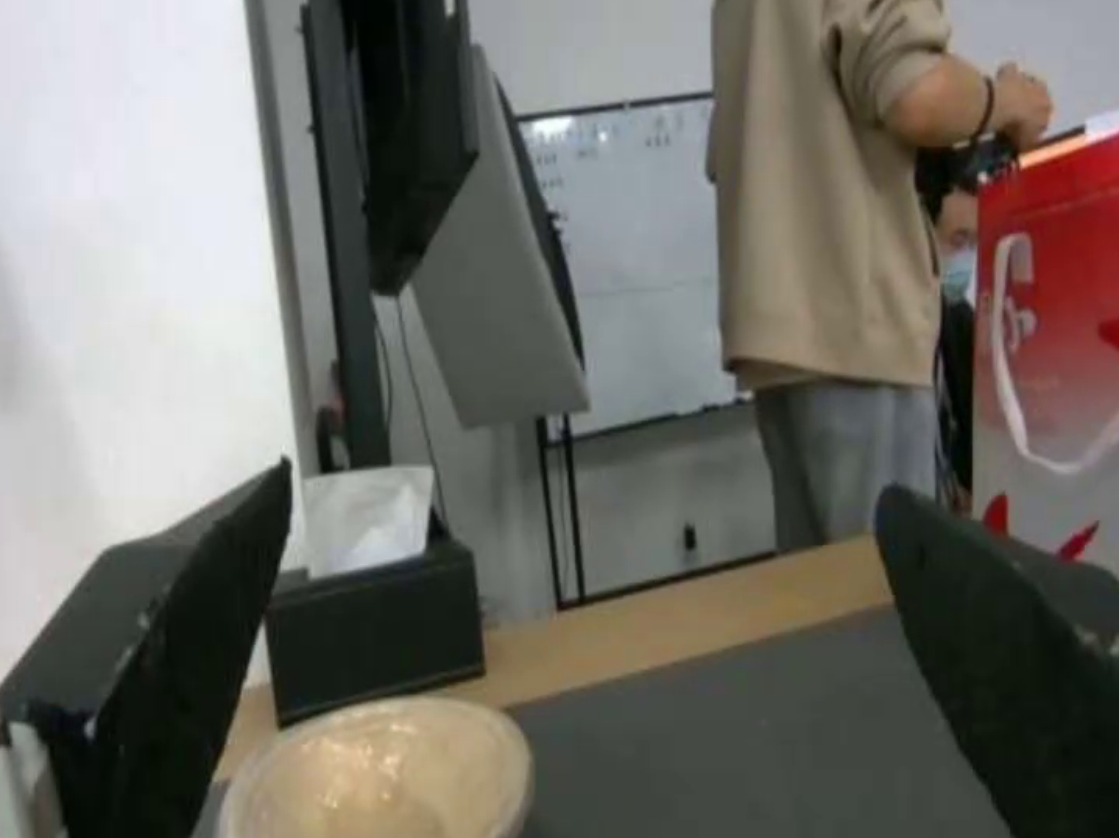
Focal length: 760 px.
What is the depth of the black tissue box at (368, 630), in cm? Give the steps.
Physical size ~ 19.4 cm
Edges: (270, 655), (479, 604)
Apparent size = sqrt((479 - 270)**2 + (655 - 604)**2) = 215 px
Distance from the camera = focal length * physical size / apparent size = 760 * 19.4 / 215 = 68.6 cm
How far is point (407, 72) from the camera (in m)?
0.853
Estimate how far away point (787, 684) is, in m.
0.593
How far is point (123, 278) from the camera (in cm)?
78.3
